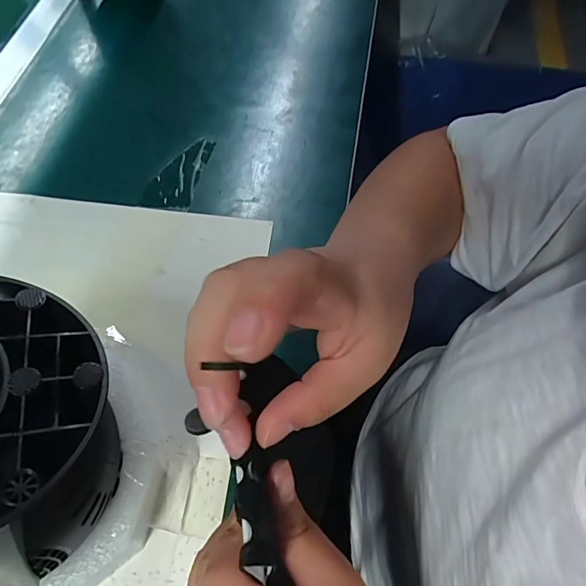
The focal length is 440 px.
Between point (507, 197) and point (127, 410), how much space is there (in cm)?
26.0

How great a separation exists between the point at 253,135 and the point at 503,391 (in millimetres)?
303

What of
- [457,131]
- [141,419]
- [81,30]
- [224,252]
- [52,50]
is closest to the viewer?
[141,419]

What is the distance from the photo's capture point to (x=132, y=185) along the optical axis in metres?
0.383

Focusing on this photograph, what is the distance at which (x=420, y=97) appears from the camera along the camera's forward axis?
0.790 m

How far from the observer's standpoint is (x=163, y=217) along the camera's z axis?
36.3cm

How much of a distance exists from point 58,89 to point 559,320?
1.582ft

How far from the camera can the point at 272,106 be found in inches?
17.01

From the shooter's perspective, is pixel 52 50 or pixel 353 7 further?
pixel 353 7

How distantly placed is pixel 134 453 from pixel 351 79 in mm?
404

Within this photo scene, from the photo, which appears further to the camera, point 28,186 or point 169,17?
point 169,17

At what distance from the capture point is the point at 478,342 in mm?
266

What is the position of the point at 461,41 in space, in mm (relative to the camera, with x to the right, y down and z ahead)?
(298, -450, 827)

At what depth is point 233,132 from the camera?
414 mm

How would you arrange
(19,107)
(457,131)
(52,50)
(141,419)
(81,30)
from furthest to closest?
(81,30) > (52,50) > (19,107) > (457,131) > (141,419)

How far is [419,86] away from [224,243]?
0.588 m

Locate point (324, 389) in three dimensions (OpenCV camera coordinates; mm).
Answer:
(12, 37, 170)

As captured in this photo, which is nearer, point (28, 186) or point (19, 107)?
point (28, 186)

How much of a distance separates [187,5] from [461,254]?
1.465 ft

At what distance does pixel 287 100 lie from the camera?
0.437 meters

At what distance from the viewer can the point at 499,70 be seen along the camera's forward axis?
76.7 cm

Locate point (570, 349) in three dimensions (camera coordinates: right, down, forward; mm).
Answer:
(132, 27, 218)

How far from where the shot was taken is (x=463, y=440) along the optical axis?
24.8cm
